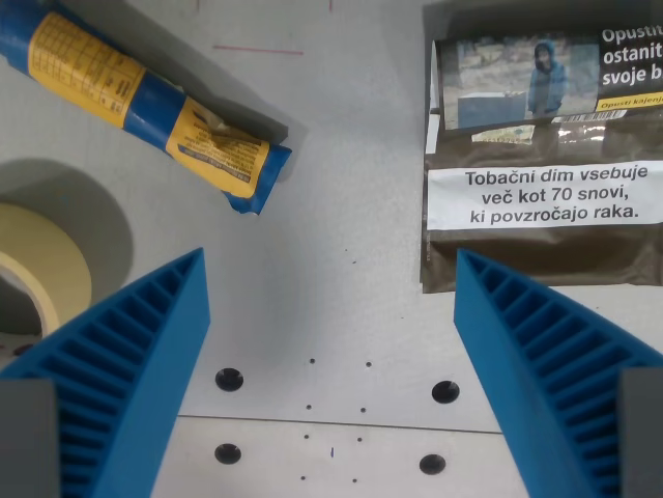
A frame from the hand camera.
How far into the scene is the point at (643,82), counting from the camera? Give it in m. 0.292
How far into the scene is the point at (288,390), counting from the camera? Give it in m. 0.406
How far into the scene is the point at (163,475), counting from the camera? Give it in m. 0.437
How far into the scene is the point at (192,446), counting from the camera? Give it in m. 0.426
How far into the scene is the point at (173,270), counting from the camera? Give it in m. 0.141
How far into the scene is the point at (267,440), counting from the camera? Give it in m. 0.423
